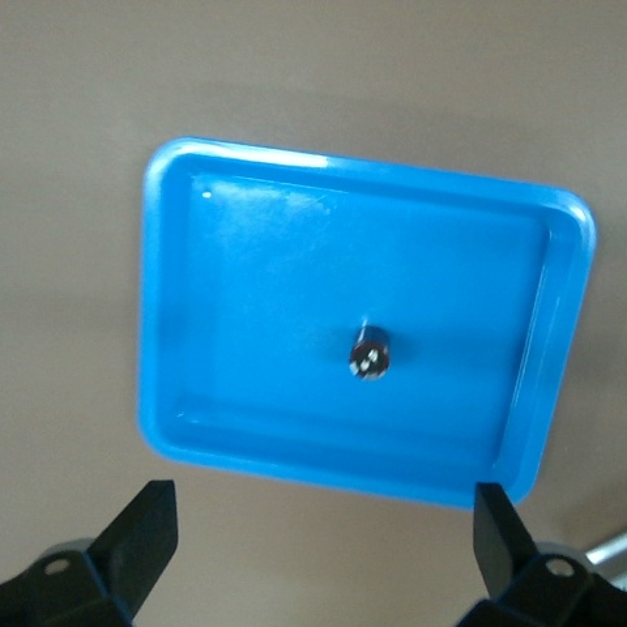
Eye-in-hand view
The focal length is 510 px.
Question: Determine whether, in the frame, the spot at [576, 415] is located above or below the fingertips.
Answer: The spot at [576, 415] appears above the fingertips in the frame.

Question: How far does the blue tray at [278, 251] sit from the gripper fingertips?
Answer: My estimate: 0.274 m.

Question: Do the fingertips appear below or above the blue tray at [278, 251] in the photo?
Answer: In the photo, the fingertips are below the blue tray at [278, 251].

